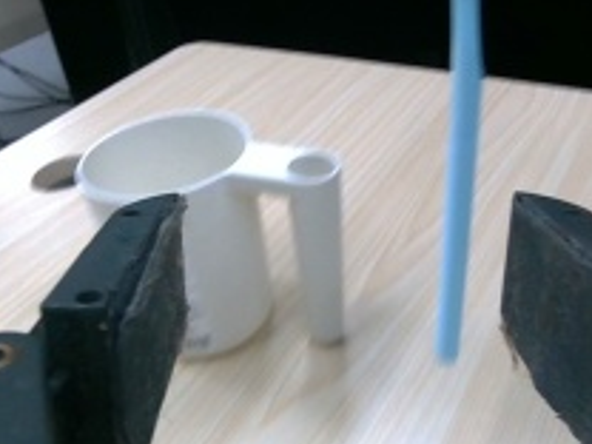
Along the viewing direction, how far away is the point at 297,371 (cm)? 29 cm.
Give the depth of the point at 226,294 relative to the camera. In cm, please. 27 cm.
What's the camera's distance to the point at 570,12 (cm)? 87 cm.
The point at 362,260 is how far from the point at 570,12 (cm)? 71 cm.
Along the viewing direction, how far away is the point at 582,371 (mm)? 81 mm.
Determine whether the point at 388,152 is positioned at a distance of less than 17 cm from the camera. No.
